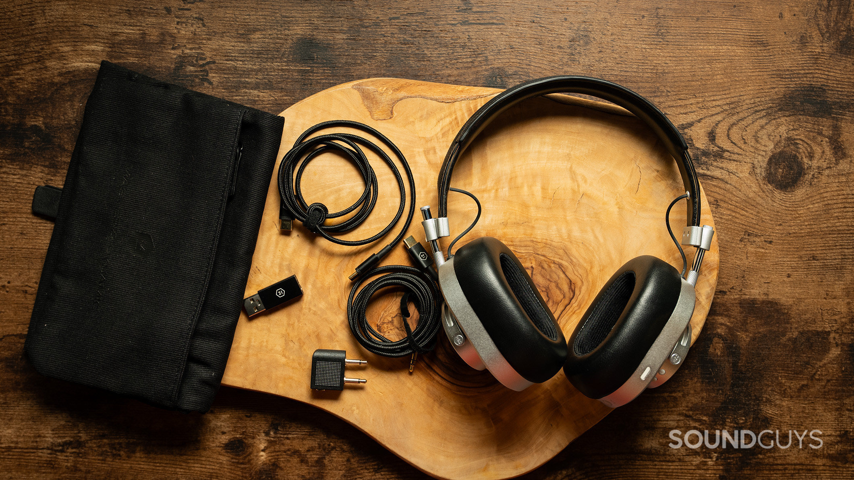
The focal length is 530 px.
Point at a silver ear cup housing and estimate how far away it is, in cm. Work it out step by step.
Location: (475, 333)
Edge pixels: (439, 267), (514, 390)
Size in pixels = √((514 - 439)² + (390 - 267)²) = 144 px
Physical size ≈ 8.2 cm
Depth = focal length × physical size / size in pixels = 530 × 8.2 / 144 = 30.2 cm
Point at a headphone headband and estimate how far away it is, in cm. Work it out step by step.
Location: (581, 88)
Edge pixels: (466, 121), (684, 139)
Size in pixels = √((684 - 466)² + (139 - 121)²) = 219 px
Physical size ≈ 14.0 cm
Depth = focal length × physical size / size in pixels = 530 × 14.0 / 219 = 33.9 cm
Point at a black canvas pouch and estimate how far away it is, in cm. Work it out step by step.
Location: (153, 240)
Edge pixels: (117, 391), (189, 89)
Size in pixels = √((189 - 117)² + (391 - 89)²) = 310 px
Physical size ≈ 20.4 cm
Depth = focal length × physical size / size in pixels = 530 × 20.4 / 310 = 34.9 cm
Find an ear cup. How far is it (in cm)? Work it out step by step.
Location: (510, 309)
Edge pixels: (469, 242), (552, 375)
Size in pixels = √((552 - 469)² + (375 - 242)²) = 157 px
Physical size ≈ 8.8 cm
Depth = focal length × physical size / size in pixels = 530 × 8.8 / 157 = 29.7 cm
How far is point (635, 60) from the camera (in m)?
0.422
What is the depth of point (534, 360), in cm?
29.3
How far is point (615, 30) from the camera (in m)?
0.423
